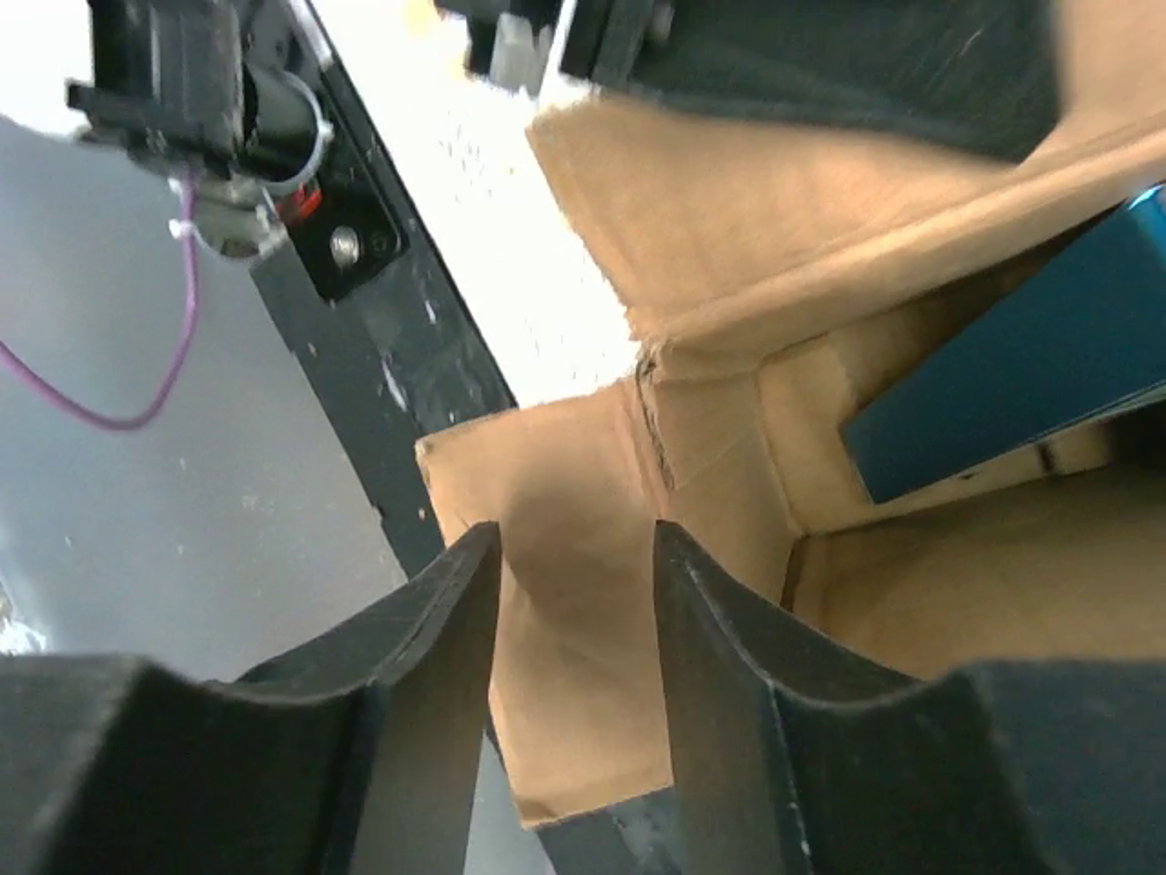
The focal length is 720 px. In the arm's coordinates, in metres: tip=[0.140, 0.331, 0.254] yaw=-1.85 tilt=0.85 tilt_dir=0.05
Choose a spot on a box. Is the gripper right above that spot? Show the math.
Box: pixel (791, 265)
Where the gripper would land: (588, 531)
Gap right in the picture ≈ 0.041 m
Gap up in the picture ≈ 0.056 m
Picture right, in the arm's axes = (cos(yaw), sin(yaw)) = (cos(-1.85), sin(-1.85)) = (-0.276, -0.961)
Picture up, in the arm's axes = (-sin(yaw), cos(yaw)) = (0.961, -0.276)
Move = gap right × picture right + gap up × picture up = 0.041 × (-0.276, -0.961) + 0.056 × (0.961, -0.276) = (0.042, -0.055) m
Target = tip + move = (0.140, 0.331) + (0.042, -0.055) = (0.182, 0.276) m
Distance to move = √(0.042² + (-0.055)²) = 0.069 m
Lined up (within 0.02 m)? 0.069 ≥ 0.02, so no
